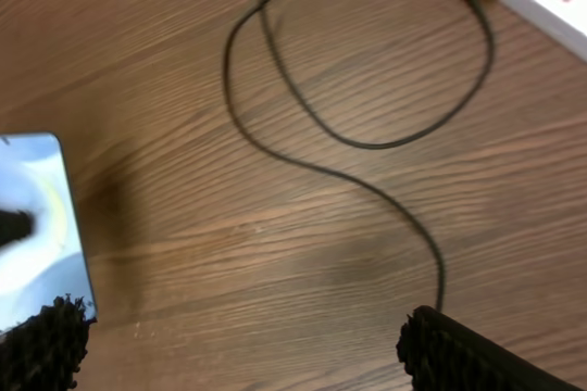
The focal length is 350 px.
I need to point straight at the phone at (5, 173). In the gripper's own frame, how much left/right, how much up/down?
left: 7.1 inches, down: 0.8 inches
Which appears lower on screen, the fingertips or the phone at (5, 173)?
the fingertips
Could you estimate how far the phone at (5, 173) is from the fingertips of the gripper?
approx. 9.7 inches
